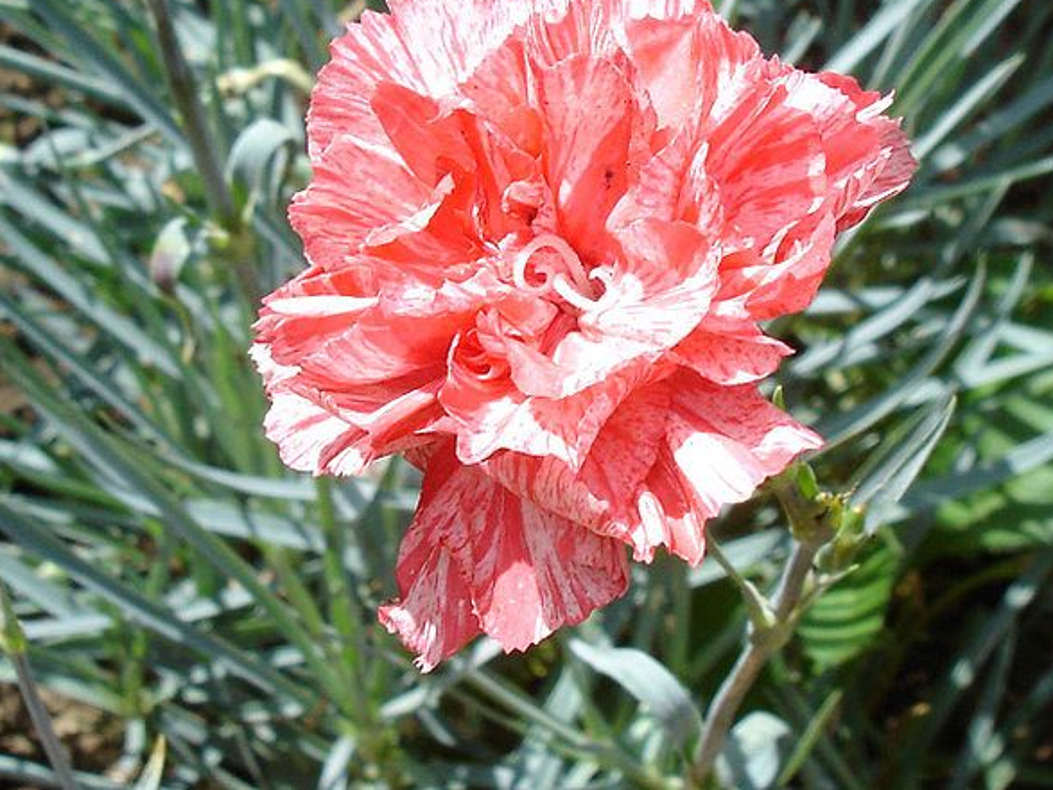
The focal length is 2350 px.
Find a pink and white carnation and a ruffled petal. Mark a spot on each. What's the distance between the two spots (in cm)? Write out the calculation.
Pink and white carnation: at (555, 279), depth: about 23.0 cm
Ruffled petal: at (494, 566), depth: about 22.4 cm
Difference in the image plane: about 2.8 cm
Depth difference = 23.0 - 22.4 = 0.6 cm
Distance = sqrt(difference in the image plane^2 + depth difference^2) = sqrt(2.8^2 + 0.6^2) = 2.9 cm
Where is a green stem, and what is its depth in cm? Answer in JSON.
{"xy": [192, 112], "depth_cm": 27.2}
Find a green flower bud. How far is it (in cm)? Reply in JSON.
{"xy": [0, 613], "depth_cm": 24.7}
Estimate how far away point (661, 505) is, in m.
0.220
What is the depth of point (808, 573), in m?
0.251
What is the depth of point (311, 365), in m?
0.223
